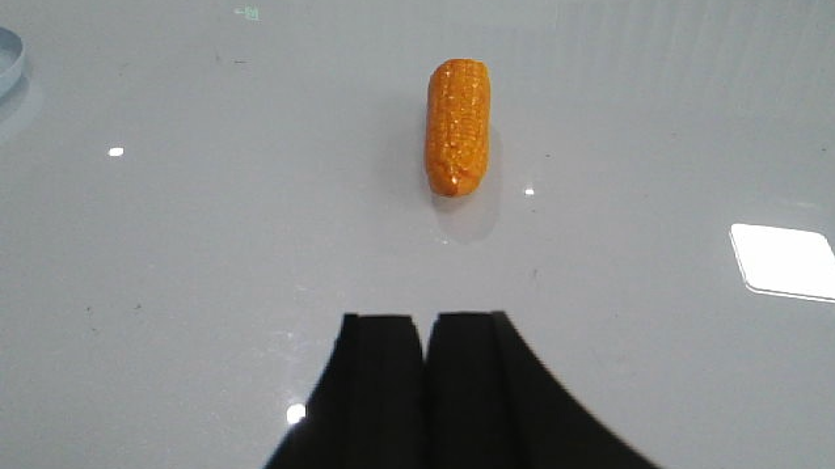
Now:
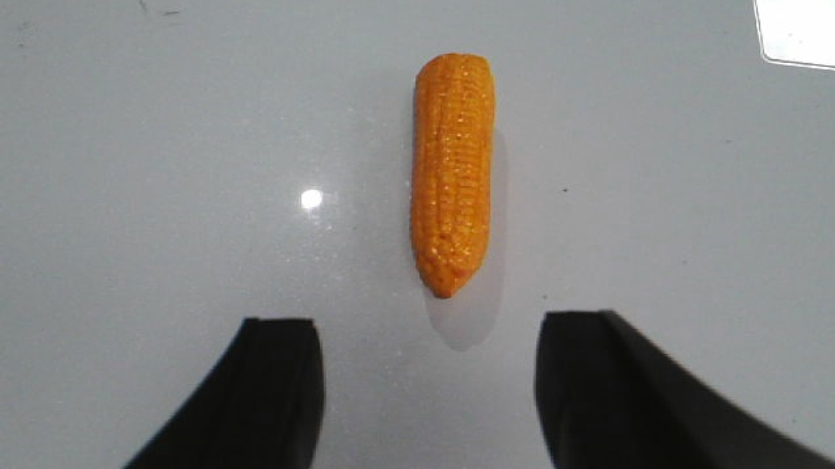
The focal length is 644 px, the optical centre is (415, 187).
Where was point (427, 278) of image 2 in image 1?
[439, 179]
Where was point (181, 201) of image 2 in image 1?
[239, 155]
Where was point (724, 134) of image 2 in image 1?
[673, 130]
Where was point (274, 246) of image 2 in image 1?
[313, 180]
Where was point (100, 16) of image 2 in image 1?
[184, 63]
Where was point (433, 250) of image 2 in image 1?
[444, 156]
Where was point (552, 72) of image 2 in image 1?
[535, 97]
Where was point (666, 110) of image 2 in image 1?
[626, 118]
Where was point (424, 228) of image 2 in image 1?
[436, 144]
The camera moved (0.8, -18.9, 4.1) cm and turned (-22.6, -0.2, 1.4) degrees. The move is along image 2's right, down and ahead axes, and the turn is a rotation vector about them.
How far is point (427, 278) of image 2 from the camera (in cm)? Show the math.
In image 1: (439, 179)
Lens distortion: small
Without the rotation = (439, 179) rotated by (22.6, 0.2, -1.4) degrees = (440, -91)
Parallax in y = -91 - 278 = -369 px
Pixels from centre = -91 - 187 = -278 px
Depth = (focal length * move down - pixels from centre * move ahead) / parallax = (644 * (-18.9) - (-278) * 4.1) / (-369) = (-12171.6 - (-1139.8)) / (-369) = -11031.8 / (-369) = 29.9 cm
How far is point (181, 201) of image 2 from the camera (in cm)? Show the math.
In image 1: (239, 155)
Lens distortion: small
Without the rotation = (239, 155) rotated by (22.6, 0.2, -1.4) degrees = (219, -114)
Parallax in y = -114 - 201 = -315 px
Pixels from centre = -114 - 187 = -301 px
Depth = (focal length * move down - pixels from centre * move ahead) / parallax = (644 * (-18.9) - (-301) * 4.1) / (-315) = (-12171.6 - (-1234.1)) / (-315) = -10937.5 / (-315) = 34.7 cm
